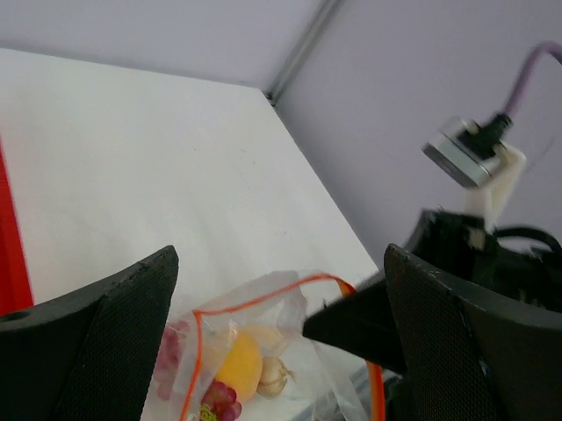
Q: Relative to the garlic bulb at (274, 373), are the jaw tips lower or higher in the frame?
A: The jaw tips are higher in the frame.
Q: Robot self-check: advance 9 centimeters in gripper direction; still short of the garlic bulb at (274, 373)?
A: no
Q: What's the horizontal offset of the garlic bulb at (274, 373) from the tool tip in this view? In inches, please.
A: Something like 0.4 inches to the left.
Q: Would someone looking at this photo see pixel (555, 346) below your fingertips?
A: Yes.
